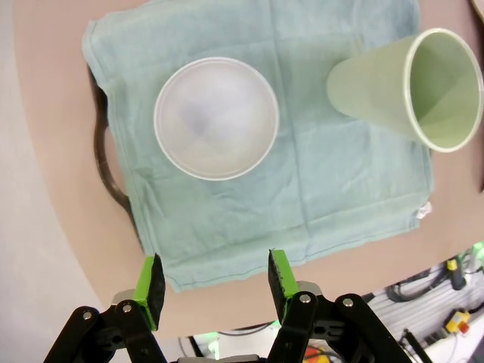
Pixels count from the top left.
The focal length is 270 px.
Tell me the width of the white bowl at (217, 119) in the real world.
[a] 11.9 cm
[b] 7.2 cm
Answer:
a
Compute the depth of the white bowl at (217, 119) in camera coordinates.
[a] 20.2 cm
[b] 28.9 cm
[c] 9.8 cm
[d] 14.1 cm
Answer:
b
